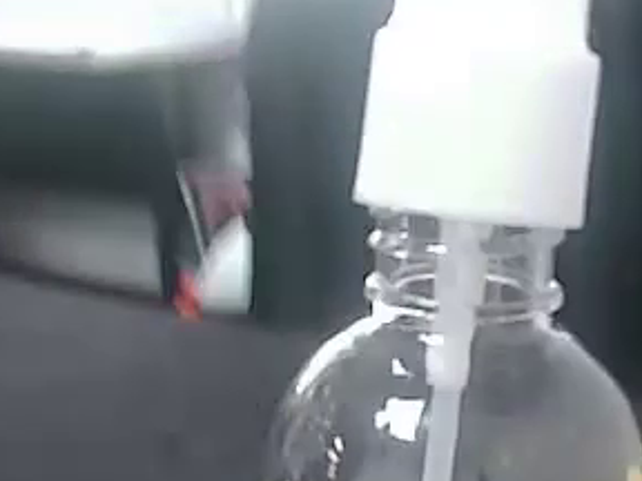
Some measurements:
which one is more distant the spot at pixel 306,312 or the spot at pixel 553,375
The spot at pixel 306,312, it's more distant.
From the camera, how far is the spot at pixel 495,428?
Around 9.5 cm.
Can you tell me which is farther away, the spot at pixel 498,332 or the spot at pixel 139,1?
The spot at pixel 139,1 is further away.
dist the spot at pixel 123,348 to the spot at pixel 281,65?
Roughly 24.0 cm.
